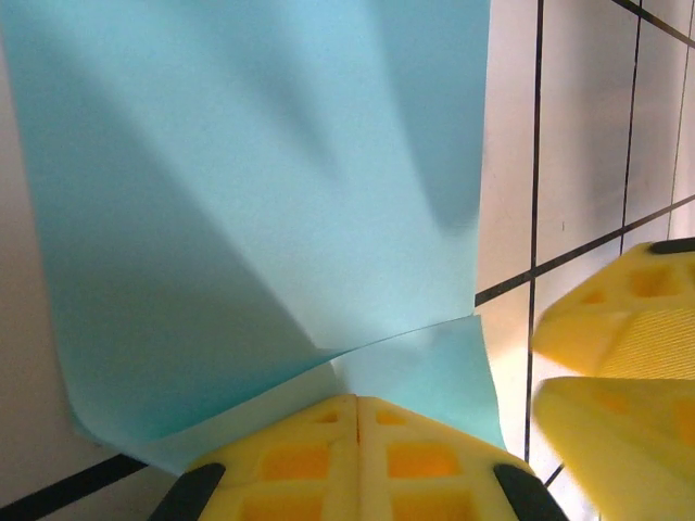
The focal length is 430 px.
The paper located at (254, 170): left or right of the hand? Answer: Confirmed: left.
